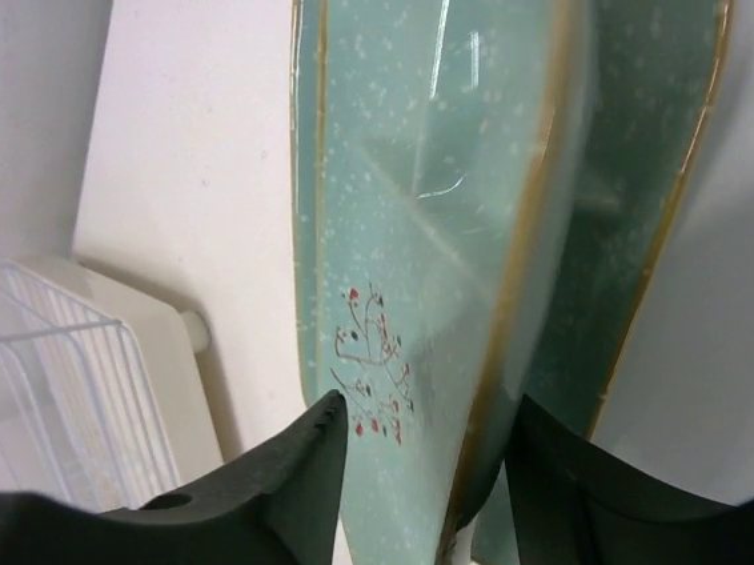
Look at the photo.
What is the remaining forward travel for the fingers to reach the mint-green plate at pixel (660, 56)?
1.7 inches
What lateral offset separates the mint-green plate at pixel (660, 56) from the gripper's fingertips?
2.2 inches right
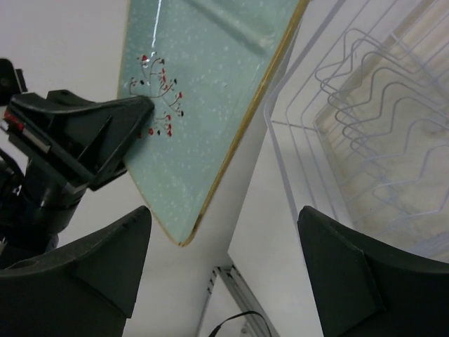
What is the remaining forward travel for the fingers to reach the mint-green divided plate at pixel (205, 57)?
3.2 inches
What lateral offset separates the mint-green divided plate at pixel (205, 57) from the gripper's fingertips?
0.4 inches left
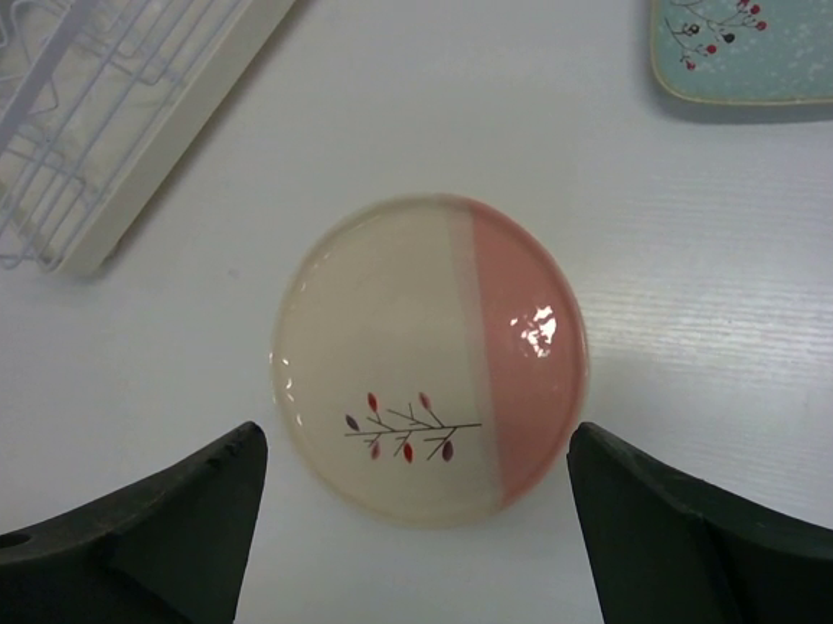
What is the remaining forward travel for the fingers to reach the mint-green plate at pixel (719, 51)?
9.6 inches
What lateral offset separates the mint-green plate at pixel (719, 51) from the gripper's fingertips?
6.6 inches right
